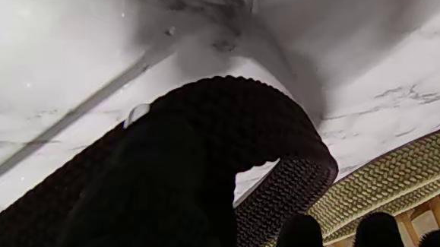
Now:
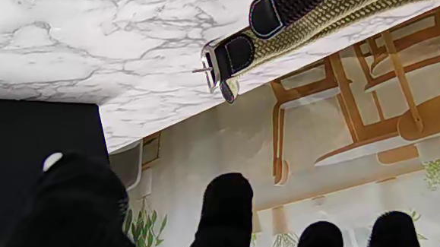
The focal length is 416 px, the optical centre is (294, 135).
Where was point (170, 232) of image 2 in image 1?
out of view
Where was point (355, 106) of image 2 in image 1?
out of view
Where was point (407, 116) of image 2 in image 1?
out of view
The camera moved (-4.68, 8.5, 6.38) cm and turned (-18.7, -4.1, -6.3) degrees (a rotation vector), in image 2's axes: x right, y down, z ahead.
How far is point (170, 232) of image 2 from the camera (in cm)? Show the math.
Same point in image 1: out of view, so can't triangulate
Depth by eye ≈ 88.6 cm
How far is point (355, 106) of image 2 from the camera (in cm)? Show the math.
Same point in image 1: out of view, so can't triangulate
Depth by eye ≈ 71.4 cm
